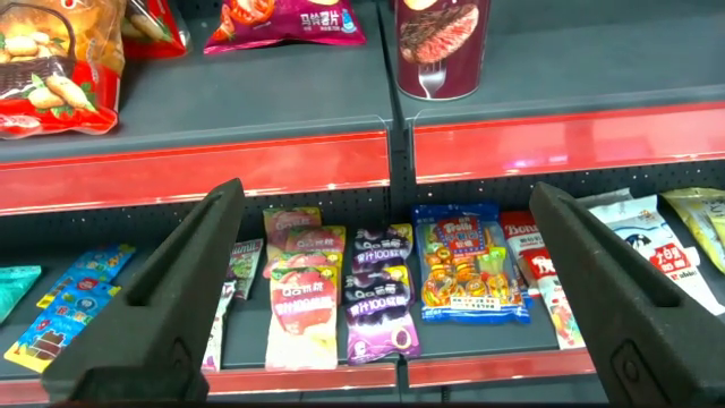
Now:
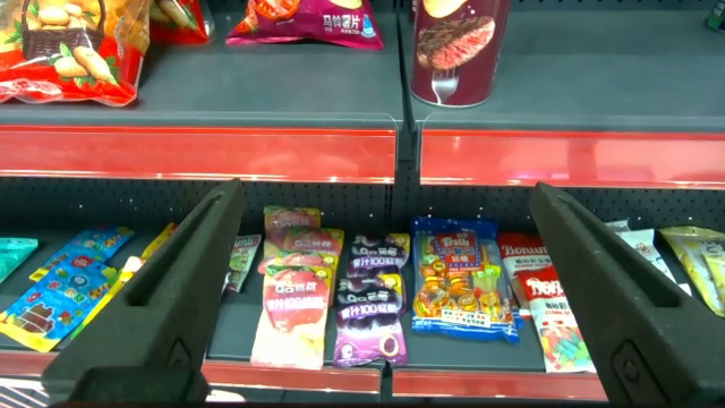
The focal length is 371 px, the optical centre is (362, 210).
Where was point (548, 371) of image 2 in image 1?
[562, 347]
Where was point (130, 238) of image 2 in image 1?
[132, 255]
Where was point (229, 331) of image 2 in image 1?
[241, 339]
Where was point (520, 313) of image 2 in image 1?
[529, 292]
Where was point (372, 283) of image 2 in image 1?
[378, 277]
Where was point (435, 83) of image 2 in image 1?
[422, 77]
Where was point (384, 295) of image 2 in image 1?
[392, 288]
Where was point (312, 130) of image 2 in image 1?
[300, 140]
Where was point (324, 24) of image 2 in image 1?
[303, 23]
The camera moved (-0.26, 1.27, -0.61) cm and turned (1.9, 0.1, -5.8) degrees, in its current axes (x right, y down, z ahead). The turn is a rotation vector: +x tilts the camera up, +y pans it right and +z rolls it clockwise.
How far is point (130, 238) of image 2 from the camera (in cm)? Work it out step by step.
Same point in image 1: (132, 255)
Lens distortion: small
With the camera's turn undone = (132, 255) rotated by (-1.9, -0.1, 5.8) degrees = (126, 244)
Disparity in y = 244 - 238 = 6 px, too small to triangulate
Estimated depth ≈ 74.7 cm
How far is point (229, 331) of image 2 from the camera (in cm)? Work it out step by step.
Same point in image 1: (241, 339)
Lens distortion: small
With the camera's turn undone = (241, 339) rotated by (-1.9, -0.1, 5.8) degrees = (226, 340)
Disparity in y = 340 - 331 = 9 px, too small to triangulate
Estimated depth ≈ 59.7 cm
